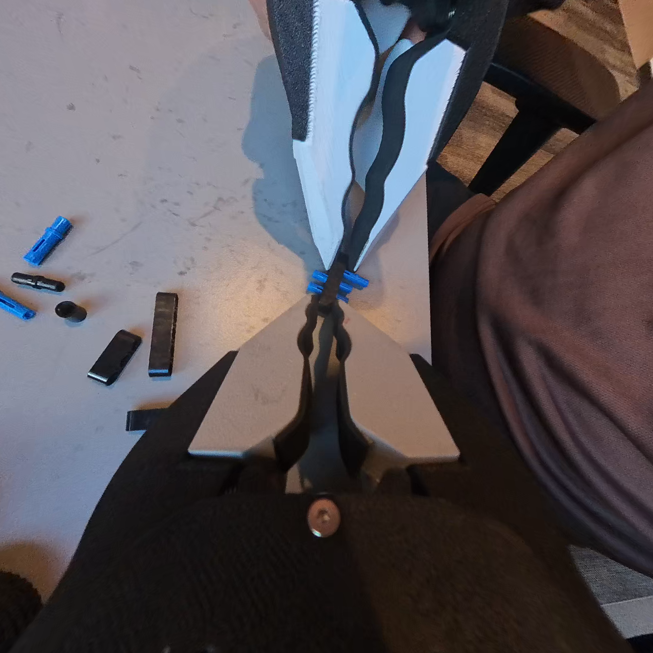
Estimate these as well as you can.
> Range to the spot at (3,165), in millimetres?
126 millimetres
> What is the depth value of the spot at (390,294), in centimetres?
17 centimetres
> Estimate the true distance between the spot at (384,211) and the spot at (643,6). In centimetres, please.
394 centimetres
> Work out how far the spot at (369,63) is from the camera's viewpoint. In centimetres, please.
10 centimetres
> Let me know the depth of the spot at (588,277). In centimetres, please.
18 centimetres
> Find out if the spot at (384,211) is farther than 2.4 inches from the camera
yes
